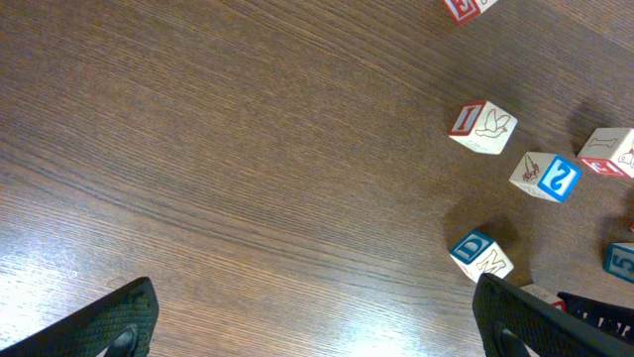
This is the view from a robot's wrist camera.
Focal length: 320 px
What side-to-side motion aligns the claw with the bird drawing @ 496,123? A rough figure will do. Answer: right 133 millimetres
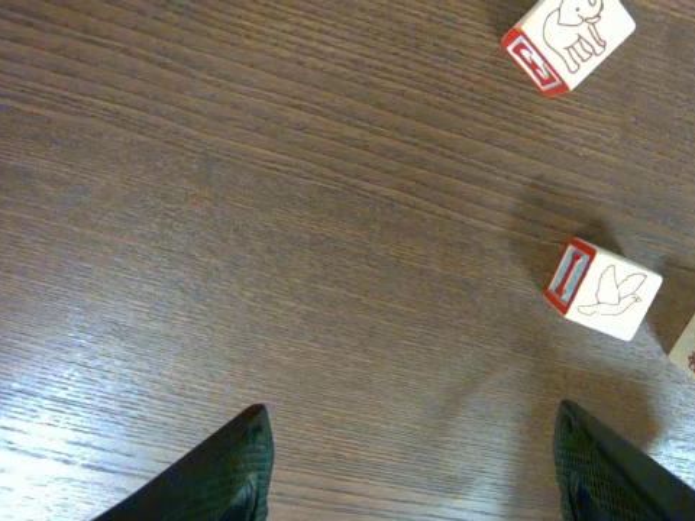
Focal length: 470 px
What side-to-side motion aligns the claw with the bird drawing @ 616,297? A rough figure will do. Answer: right 80 millimetres
